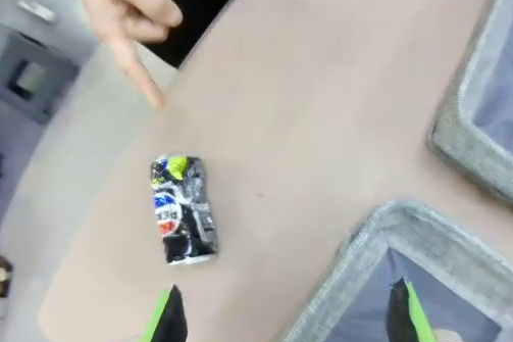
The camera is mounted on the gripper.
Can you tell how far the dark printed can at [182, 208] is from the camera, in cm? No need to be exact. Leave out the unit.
36

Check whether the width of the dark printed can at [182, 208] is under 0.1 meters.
yes

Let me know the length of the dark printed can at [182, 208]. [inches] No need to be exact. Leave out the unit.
4

